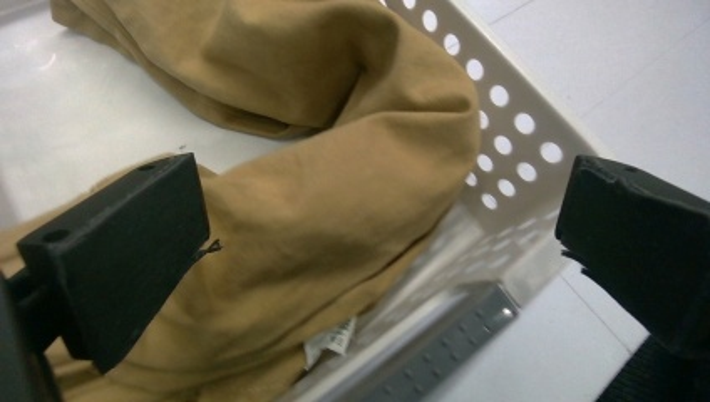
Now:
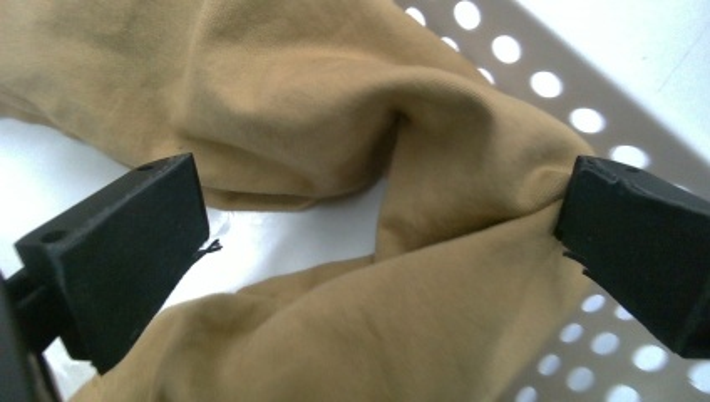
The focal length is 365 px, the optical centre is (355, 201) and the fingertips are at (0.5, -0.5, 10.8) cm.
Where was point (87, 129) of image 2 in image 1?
[144, 36]
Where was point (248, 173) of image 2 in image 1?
[245, 90]
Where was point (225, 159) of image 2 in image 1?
[231, 77]
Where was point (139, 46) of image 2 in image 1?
out of view
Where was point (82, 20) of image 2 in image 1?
out of view
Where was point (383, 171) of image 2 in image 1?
[342, 110]
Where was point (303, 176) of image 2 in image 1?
[283, 94]
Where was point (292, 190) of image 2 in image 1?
[276, 112]
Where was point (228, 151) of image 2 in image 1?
[234, 68]
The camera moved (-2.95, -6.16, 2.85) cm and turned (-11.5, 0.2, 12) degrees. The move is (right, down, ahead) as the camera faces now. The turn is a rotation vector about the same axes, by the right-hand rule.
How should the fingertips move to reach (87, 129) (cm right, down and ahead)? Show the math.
Same point in image 1: (144, 36)
Lens distortion: small
Corrected for the turn = (144, 36) rotated by (11.5, -0.2, -12) degrees = (78, -6)
Parallax in y = -6 − 129 = -135 px
Pixels from centre = -6 − 201 = -207 px
Depth = (focal length × move down − pixels from centre × move ahead) ÷ parallax = (365 × (-6.16) − (-207) × 2.85) ÷ (-135) = (-2248.4 − (-589.95)) ÷ (-135) = -1658.45 ÷ (-135) = 12.3 cm
Right of the camera = (x − centre x) × depth ÷ focal length = (87 − 355) × 12.3 ÷ 365 = -9.0 cm
Down from the camera = (y − centre y) × depth ÷ focal length = (129 − 201) × 12.3 ÷ 365 = -2.4 cm
Offset = (right, down, depth) − fingertips = (-9.0, -2.4, 12.3) − (0.5, -0.5, 10.8) = (-9.5, -1.9, 1.5) cm
Between the fingers? no
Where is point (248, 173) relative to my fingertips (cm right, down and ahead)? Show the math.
Same point in image 1: (245, 90)
Lens distortion: small
Corrected for the turn = (245, 90) rotated by (11.5, -0.2, -12) degrees = (204, 33)
Parallax in y = 33 − 173 = -140 px
Pixels from centre = 33 − 201 = -168 px
Depth = (focal length × move down − pixels from centre × move ahead) ÷ parallax = (365 × (-6.16) − (-168) × 2.85) ÷ (-140) = (-2248.4 − (-478.8)) ÷ (-140) = -1769.6 ÷ (-140) = 12.6 cm
Right of the camera = (x − centre x) × depth ÷ focal length = (248 − 355) × 12.6 ÷ 365 = -3.7 cm
Down from the camera = (y − centre y) × depth ÷ focal length = (173 − 201) × 12.6 ÷ 365 = -1.0 cm
Offset = (right, down, depth) − fingertips = (-3.7, -1.0, 12.6) − (0.5, -0.5, 10.8) = (-4.2, -0.5, 1.8) cm
Between the fingers? no
